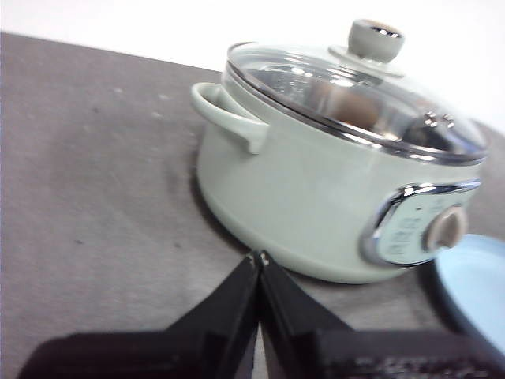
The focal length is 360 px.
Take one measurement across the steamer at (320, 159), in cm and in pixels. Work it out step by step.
True size ≈ 26.5 cm
Endpoints: (198, 183), (477, 129)
Apparent size = sqrt((477 - 198)^2 + (183 - 129)^2) = 284 px
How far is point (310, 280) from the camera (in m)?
0.308
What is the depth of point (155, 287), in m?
0.257
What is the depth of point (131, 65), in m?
0.646
